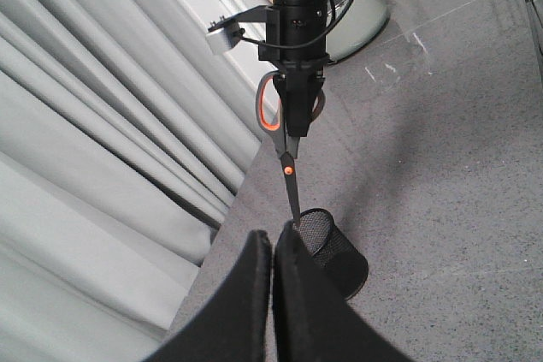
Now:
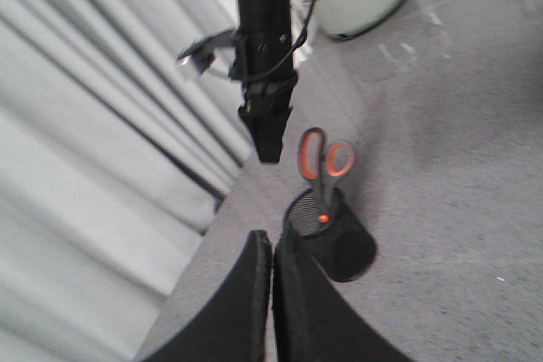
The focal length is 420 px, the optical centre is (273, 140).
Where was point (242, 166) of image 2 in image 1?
[236, 194]
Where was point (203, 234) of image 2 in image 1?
[199, 265]
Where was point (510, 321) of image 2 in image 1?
[494, 330]
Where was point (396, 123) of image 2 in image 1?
[382, 144]
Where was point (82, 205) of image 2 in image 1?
[82, 242]
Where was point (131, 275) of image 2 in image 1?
[133, 308]
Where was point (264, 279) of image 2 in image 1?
on the gripper
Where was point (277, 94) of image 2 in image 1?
moved
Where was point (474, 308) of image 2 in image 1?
[460, 320]
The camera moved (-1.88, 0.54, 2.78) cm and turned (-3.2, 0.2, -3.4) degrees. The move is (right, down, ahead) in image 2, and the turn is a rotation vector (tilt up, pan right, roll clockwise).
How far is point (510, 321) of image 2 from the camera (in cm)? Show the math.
Same point in image 1: (494, 330)
Lens distortion: small
Without the rotation = (494, 330) rotated by (3.2, -0.2, 3.4) degrees = (476, 314)
Disparity in x = 476 - 510 = -34 px
Pixels from centre = 476 - 273 = 203 px
Depth = (focal length · move right - pixels from centre · move ahead) / disparity = (420 · (-1.88) - 203 · 2.78) / (-34) = (-789.6 - 564.34) / (-34) = -1353.94 / (-34) = 39.8 cm
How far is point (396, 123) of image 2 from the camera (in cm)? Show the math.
Same point in image 1: (382, 144)
Lens distortion: small
Without the rotation = (382, 144) rotated by (3.2, -0.2, 3.4) degrees = (381, 127)
Disparity in x = 381 - 396 = -15 px
Pixels from centre = 381 - 273 = 108 px
Depth = (focal length · move right - pixels from centre · move ahead) / disparity = (420 · (-1.88) - 108 · 2.78) / (-15) = (-789.6 - 300.24) / (-15) = -1089.84 / (-15) = 72.7 cm
